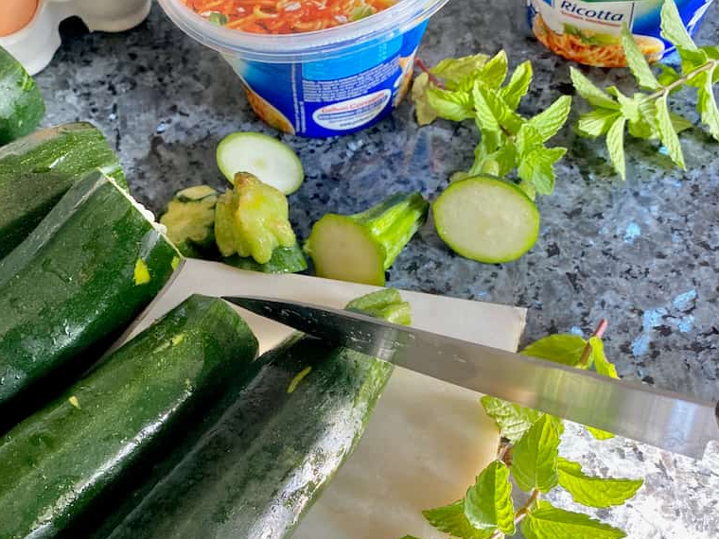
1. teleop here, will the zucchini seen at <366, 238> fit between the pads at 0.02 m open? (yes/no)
No.
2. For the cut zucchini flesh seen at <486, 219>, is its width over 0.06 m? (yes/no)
No.
